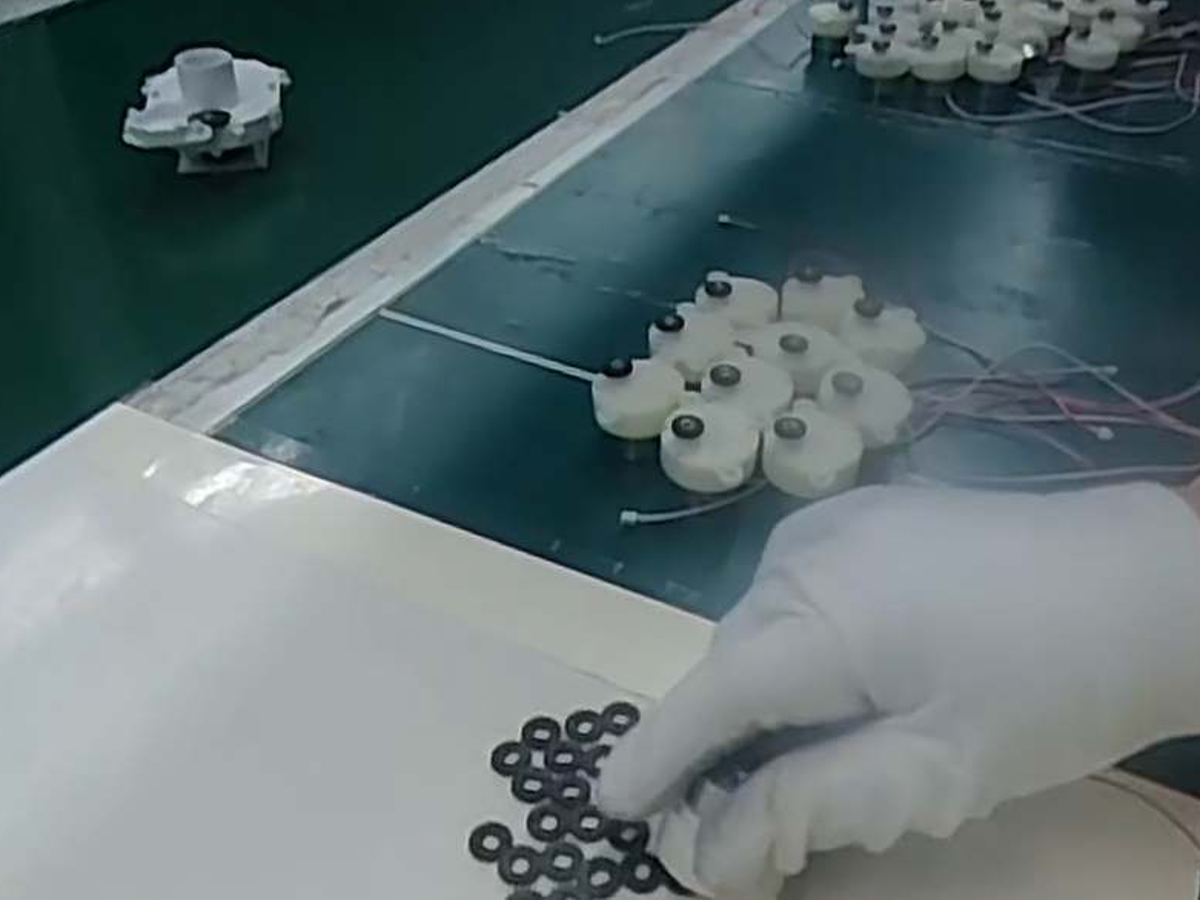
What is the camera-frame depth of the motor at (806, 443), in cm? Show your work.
Edges: (761, 449), (863, 449)
Real size across the line of sight ≈ 3.4 cm
Size in pixels = 863 - 761 = 102 px
Focal length ≈ 1170 px
Distance from the camera = focal length * real size / size in pixels = 1170 * 3.4 / 102 = 39.0 cm
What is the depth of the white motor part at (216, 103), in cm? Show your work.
Edges: (123, 119), (284, 119)
Real size across the line of sight ≈ 8.1 cm
Size in pixels = 284 - 123 = 161 px
Distance from the camera = focal length * real size / size in pixels = 1170 * 8.1 / 161 = 58.9 cm
